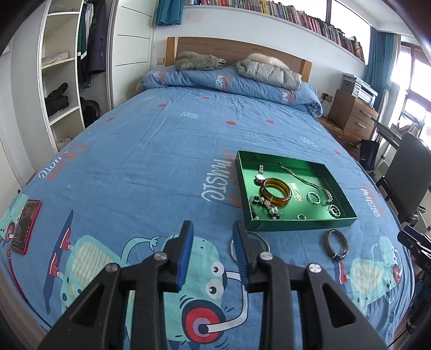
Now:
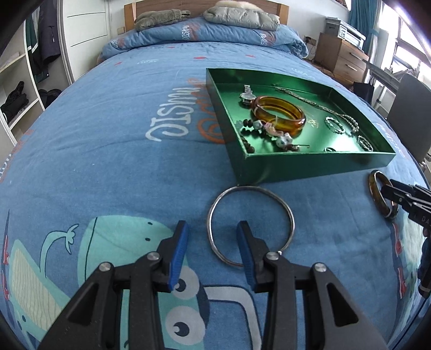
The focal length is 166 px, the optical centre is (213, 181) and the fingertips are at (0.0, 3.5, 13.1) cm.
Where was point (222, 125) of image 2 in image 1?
[242, 197]
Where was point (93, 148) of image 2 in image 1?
[166, 194]
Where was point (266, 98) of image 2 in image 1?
[270, 179]
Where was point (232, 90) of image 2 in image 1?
[251, 167]
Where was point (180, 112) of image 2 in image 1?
[220, 183]
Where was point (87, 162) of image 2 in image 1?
[163, 202]
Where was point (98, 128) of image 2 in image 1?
[166, 179]
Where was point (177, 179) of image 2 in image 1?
[218, 222]
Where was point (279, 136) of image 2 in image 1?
[271, 208]
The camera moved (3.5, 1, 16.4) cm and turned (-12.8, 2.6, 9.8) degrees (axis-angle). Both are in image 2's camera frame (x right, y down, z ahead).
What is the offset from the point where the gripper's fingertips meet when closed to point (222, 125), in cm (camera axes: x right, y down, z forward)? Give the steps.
In image 1: (242, 197)
Lens distortion: too large to triangulate
Estimated depth ≈ 16.8 cm
Right of the camera ≈ 1.0 cm
Down from the camera ≈ -5.9 cm
Offset = (right, down, depth) − fingertips = (1.0, -5.9, 16.8) − (0.0, 3.5, 13.1) = (1.0, -9.4, 3.7) cm
Between the fingers? no
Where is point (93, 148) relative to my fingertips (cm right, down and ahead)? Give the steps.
In image 1: (166, 194)
Lens distortion: too large to triangulate
Estimated depth ≈ 16.3 cm
Right of the camera ≈ -14.8 cm
Down from the camera ≈ -4.1 cm
Offset = (right, down, depth) − fingertips = (-14.8, -4.1, 16.3) − (0.0, 3.5, 13.1) = (-14.8, -7.6, 3.2) cm
Between the fingers? no
